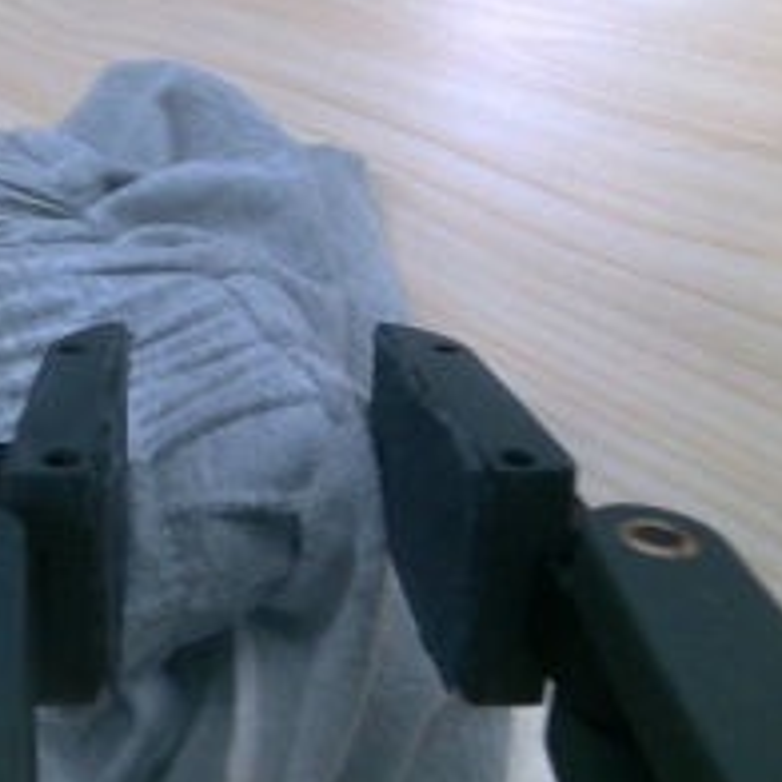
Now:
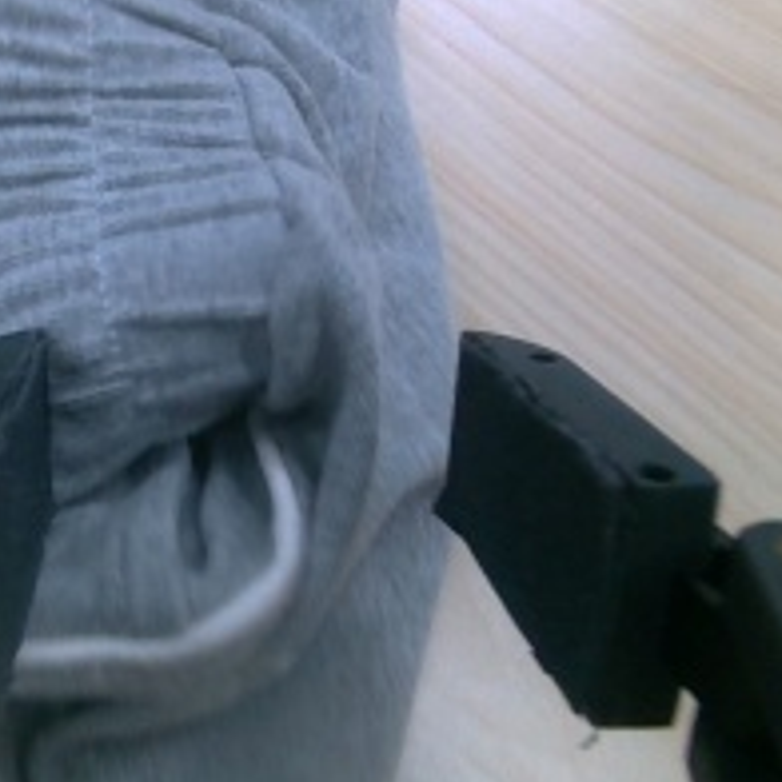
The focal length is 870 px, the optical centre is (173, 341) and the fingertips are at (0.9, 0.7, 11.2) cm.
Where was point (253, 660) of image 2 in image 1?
out of view
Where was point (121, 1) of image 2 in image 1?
[99, 267]
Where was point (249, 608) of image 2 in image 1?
out of view
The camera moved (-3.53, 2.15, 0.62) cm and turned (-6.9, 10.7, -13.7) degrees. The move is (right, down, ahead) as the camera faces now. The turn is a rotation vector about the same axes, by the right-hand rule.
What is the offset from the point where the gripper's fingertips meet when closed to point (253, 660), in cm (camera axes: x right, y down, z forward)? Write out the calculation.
Same point in image 1: out of view, so can't triangulate
Depth ≈ 10.6 cm
Right of the camera = (x − centre x) × depth / focal length = (253 − 173) × 10.6 / 870 = 1.0 cm
Down from the camera = (y − centre y) × depth / focal length = (660 − 341) × 10.6 / 870 = 3.9 cm
Offset = (right, down, depth) − fingertips = (1.0, 3.9, 10.6) − (0.9, 0.7, 11.2) = (0.1, 3.2, -0.6) cm
Would the fingertips close on that exact spot? no
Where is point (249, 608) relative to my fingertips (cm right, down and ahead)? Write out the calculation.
Same point in image 1: out of view, so can't triangulate
Depth ≈ 10.2 cm
Right of the camera = (x − centre x) × depth / focal length = (249 − 173) × 10.2 / 870 = 0.9 cm
Down from the camera = (y − centre y) × depth / focal length = (608 − 341) × 10.2 / 870 = 3.1 cm
Offset = (right, down, depth) − fingertips = (0.9, 3.1, 10.2) − (0.9, 0.7, 11.2) = (0.0, 2.4, -1.0) cm
Would the fingertips close on that exact spot? no
